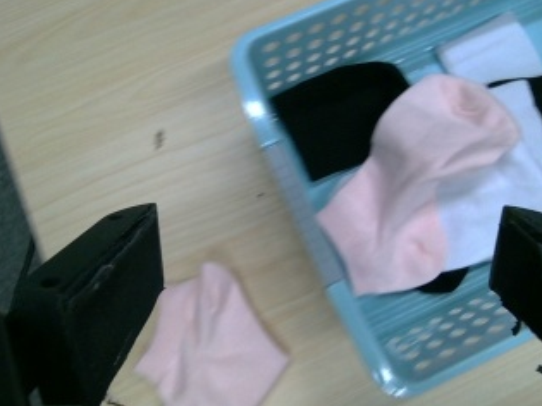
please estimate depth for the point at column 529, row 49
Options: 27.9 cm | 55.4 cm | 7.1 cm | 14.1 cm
27.9 cm
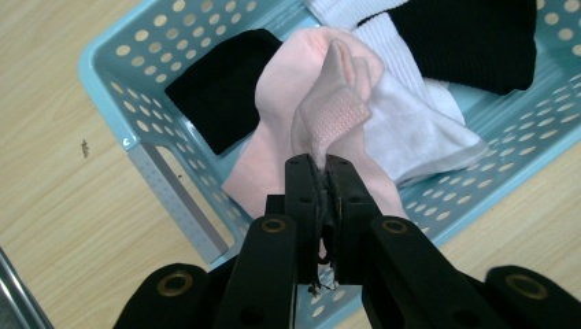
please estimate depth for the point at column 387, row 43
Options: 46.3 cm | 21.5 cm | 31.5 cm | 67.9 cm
21.5 cm
